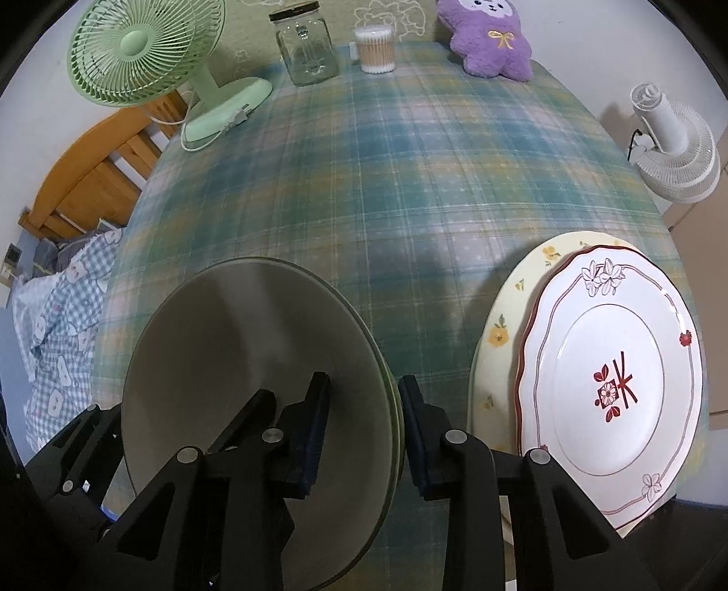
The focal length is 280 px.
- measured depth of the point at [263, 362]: 13 cm
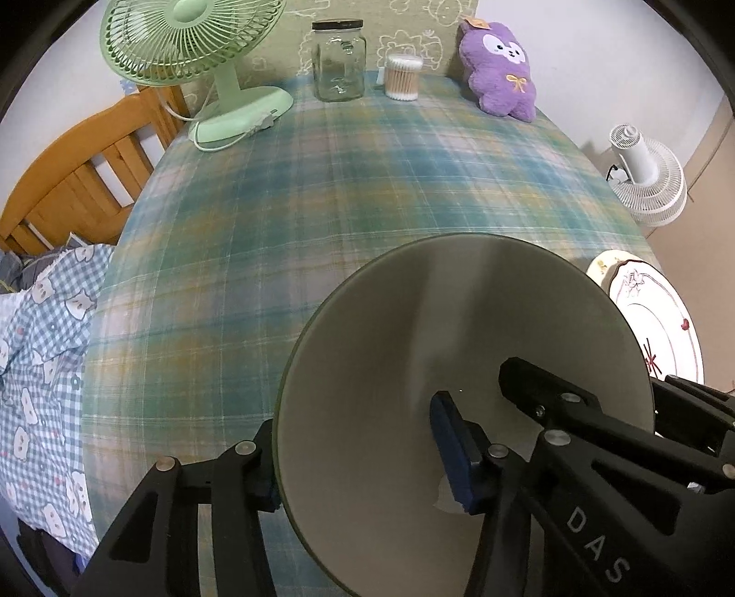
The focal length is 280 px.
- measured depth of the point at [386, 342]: 10 cm
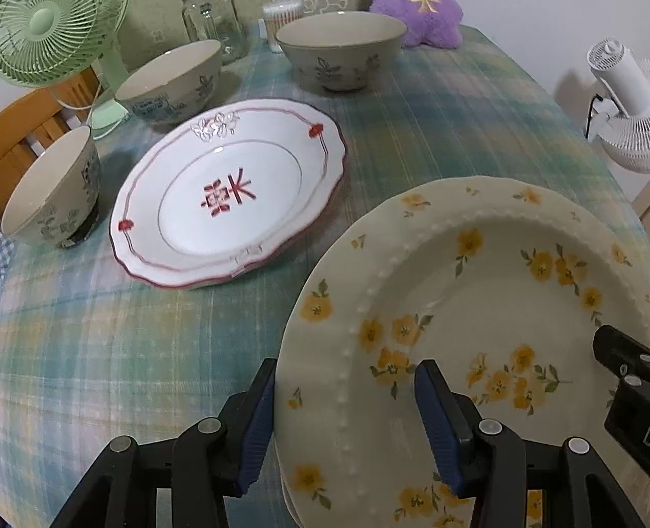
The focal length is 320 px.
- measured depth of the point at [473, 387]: 12 cm
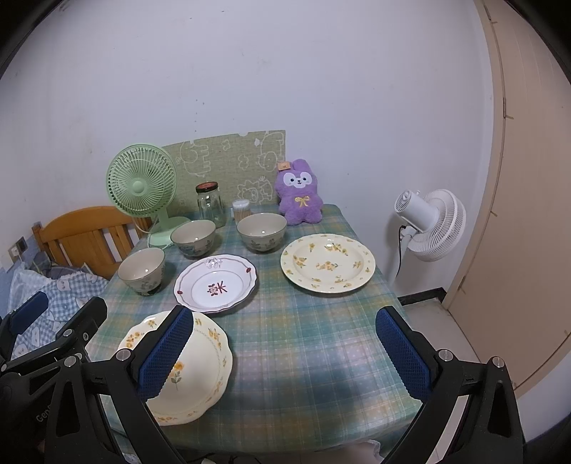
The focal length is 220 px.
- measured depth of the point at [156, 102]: 55 cm
